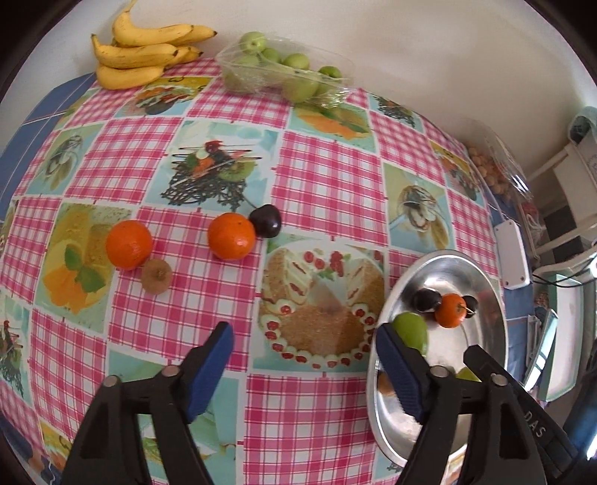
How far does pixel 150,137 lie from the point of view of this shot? Estimated at 184 millimeters.
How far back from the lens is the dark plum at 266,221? Roughly 173 millimeters.
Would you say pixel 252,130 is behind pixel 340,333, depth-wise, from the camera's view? yes
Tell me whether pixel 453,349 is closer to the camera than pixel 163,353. no
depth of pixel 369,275 Looks like 203 millimeters.
